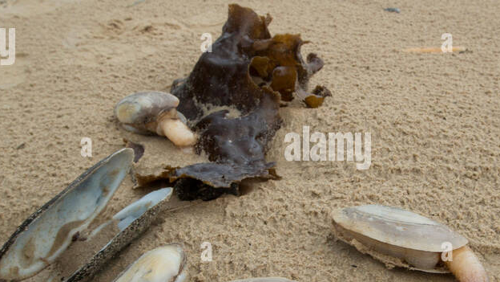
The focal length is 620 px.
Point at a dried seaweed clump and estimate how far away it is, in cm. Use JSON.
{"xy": [243, 93], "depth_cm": 61.5}
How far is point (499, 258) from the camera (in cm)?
43.8
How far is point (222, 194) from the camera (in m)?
0.501
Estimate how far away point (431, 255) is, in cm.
41.3
